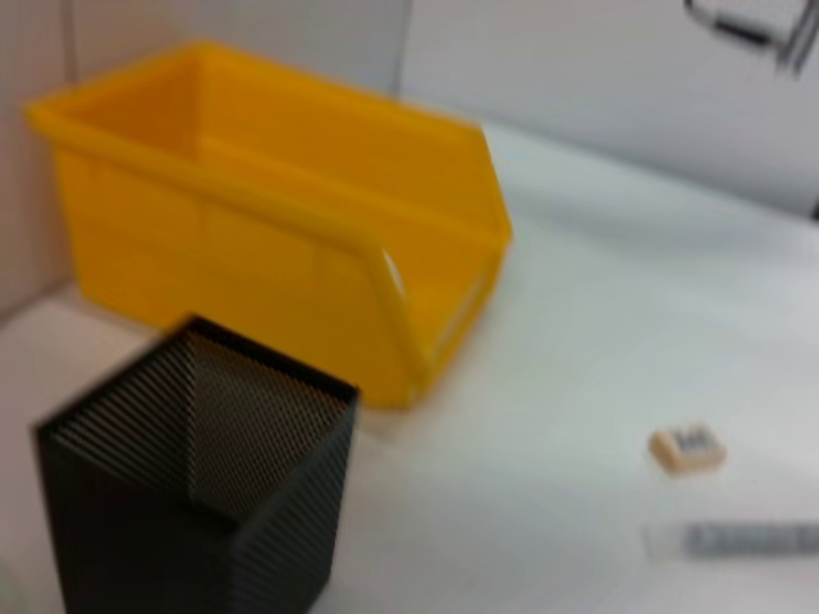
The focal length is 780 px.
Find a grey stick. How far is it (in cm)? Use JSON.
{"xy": [742, 541], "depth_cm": 36.9}
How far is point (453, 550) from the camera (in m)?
0.343
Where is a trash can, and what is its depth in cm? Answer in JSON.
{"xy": [283, 256], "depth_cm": 35.4}
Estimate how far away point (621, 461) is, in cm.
40.1
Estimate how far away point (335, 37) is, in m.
0.634
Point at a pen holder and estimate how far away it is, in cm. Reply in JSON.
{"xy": [193, 500], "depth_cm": 32.6}
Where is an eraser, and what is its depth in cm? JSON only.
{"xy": [687, 448], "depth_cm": 40.6}
